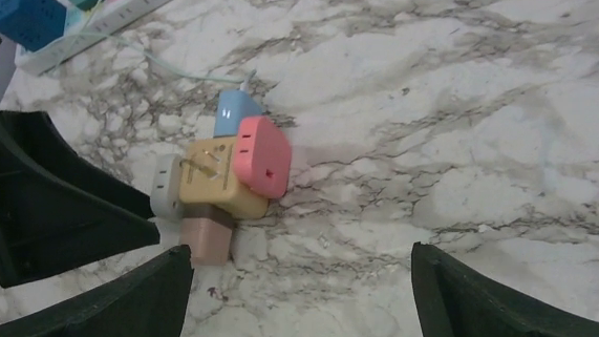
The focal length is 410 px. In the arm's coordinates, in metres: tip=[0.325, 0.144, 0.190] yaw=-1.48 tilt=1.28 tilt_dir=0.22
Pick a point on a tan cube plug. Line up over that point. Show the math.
Tan cube plug: pixel (209, 182)
Spot straight below the gripper: (409, 309)
Error right in the picture ~ -0.138 m
Error up in the picture ~ 0.101 m
Picture right, in the arm's axes = (cos(yaw), sin(yaw)) = (cos(-1.48), sin(-1.48)) = (0.091, -0.996)
Picture up, in the arm's axes = (-sin(yaw), cos(yaw)) = (0.996, 0.091)
Move = error right * picture right + error up * picture up = -0.138 * (0.091, -0.996) + 0.101 * (0.996, 0.091) = (0.088, 0.147) m
Target = tip + move = (0.325, 0.144) + (0.088, 0.147) = (0.413, 0.291) m
Distance to move = sqrt(0.088**2 + 0.147**2) = 0.171 m
Lined up already (within 0.02 m)? 0.171 >= 0.02, so no
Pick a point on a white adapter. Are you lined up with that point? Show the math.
White adapter: pixel (165, 201)
Spot straight below the gripper: (409, 309)
Error right in the picture ~ -0.171 m
Error up in the picture ~ 0.086 m
Picture right, in the arm's axes = (cos(yaw), sin(yaw)) = (cos(-1.48), sin(-1.48)) = (0.091, -0.996)
Picture up, in the arm's axes = (-sin(yaw), cos(yaw)) = (0.996, 0.091)
Move = error right * picture right + error up * picture up = -0.171 * (0.091, -0.996) + 0.086 * (0.996, 0.091) = (0.070, 0.178) m
Target = tip + move = (0.325, 0.144) + (0.070, 0.178) = (0.395, 0.322) m
Distance to move = sqrt(0.070**2 + 0.178**2) = 0.191 m
Lined up (within 0.02 m)? 0.191 >= 0.02, so no
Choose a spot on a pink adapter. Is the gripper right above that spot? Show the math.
Pink adapter: pixel (263, 153)
Spot straight below the gripper: (409, 309)
Error right in the picture ~ -0.092 m
Error up in the picture ~ 0.119 m
Picture right, in the arm's axes = (cos(yaw), sin(yaw)) = (cos(-1.48), sin(-1.48)) = (0.091, -0.996)
Picture up, in the arm's axes = (-sin(yaw), cos(yaw)) = (0.996, 0.091)
Move = error right * picture right + error up * picture up = -0.092 * (0.091, -0.996) + 0.119 * (0.996, 0.091) = (0.110, 0.102) m
Target = tip + move = (0.325, 0.144) + (0.110, 0.102) = (0.435, 0.246) m
Distance to move = sqrt(0.110**2 + 0.102**2) = 0.150 m
Lined up (within 0.02 m)? 0.150 >= 0.02, so no
